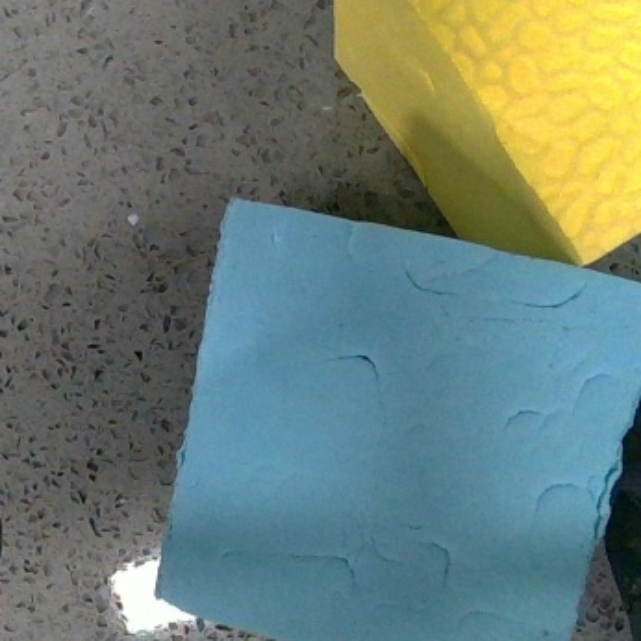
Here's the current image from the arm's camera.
Moving sideways at a steady speed, the yellow cube at 575,56 would exit the picture quickest by heading which way, left or right? -> Right
If someone viewed this photo upside down, would the marked blue block at 415,399 look lower than the yellow cube at 575,56 to them? -> No
Compared with panning right, does panning the camera left carry more or less chance of the yellow cube at 575,56 blocking the middle of the view? -> Less
